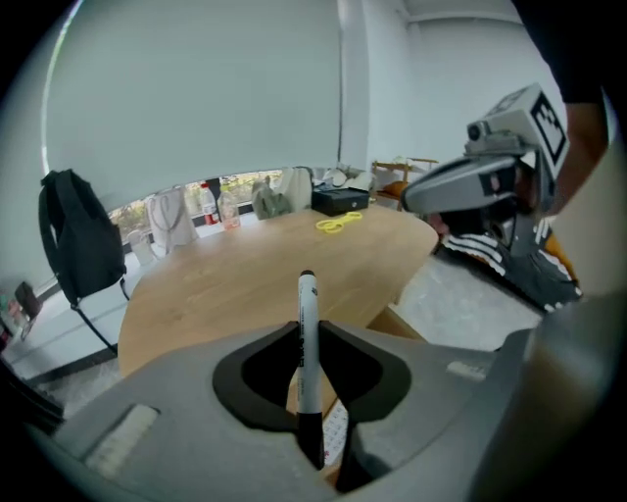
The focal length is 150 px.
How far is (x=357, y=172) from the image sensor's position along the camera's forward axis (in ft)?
3.173

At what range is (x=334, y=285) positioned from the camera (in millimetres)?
267

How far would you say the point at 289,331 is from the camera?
0.310 feet

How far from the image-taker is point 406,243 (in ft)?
1.293

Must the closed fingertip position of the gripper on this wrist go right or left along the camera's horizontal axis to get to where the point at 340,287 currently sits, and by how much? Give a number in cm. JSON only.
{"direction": "right", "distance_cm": 4.6}

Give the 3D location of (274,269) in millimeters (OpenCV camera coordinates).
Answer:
(-77, 43, 311)

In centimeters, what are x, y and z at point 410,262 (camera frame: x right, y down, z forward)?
(24.2, 3.2, 31.8)

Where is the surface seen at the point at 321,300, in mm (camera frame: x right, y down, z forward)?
(19, 86, 239)

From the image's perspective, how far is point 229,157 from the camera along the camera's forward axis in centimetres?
60.8

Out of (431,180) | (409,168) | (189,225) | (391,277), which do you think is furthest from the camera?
(409,168)

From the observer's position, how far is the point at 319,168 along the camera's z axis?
989 millimetres

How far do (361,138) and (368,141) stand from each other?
66 millimetres

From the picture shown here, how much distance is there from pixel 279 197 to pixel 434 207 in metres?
0.624

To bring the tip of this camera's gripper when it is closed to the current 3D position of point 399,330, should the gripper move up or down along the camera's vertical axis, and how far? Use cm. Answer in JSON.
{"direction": "down", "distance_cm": 10.6}

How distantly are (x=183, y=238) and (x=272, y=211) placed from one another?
0.377 metres

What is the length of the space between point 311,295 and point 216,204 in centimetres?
71.9

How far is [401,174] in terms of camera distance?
1332mm

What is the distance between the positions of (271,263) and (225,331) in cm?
17.3

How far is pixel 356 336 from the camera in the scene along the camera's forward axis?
0.250ft

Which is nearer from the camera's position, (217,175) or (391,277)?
(391,277)

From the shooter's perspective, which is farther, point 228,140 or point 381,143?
point 381,143

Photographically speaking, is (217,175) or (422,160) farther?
(422,160)

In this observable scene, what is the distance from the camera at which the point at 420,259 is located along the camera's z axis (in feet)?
1.066

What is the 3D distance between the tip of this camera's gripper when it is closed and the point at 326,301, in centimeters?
13.3

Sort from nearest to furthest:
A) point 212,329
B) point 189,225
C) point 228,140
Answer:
point 212,329 → point 189,225 → point 228,140

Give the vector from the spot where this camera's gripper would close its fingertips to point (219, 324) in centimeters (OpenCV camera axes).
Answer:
(-14.8, 6.3, 8.5)

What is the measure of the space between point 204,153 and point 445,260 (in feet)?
5.923
